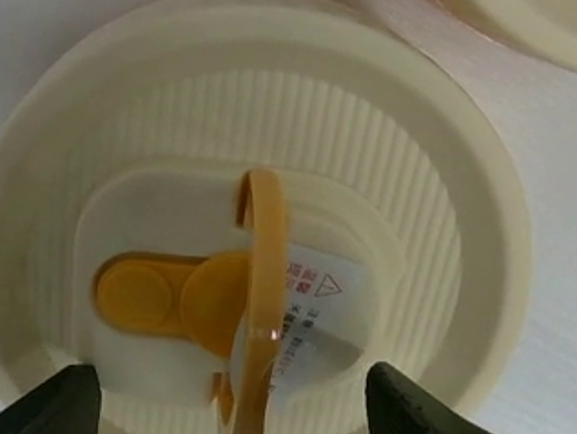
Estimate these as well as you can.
Which is farther away in this picture, point (452, 380) or point (162, 89)?
Point (452, 380).

How far off is point (182, 284) from whoever took this picture? [centimeters] Round it.
14 cm.

Depth of point (303, 189) from the viewer? [centimeters] Round it.
14 cm.

Estimate the camera's range to point (9, 374). [centimeters] Round it.
14 cm.

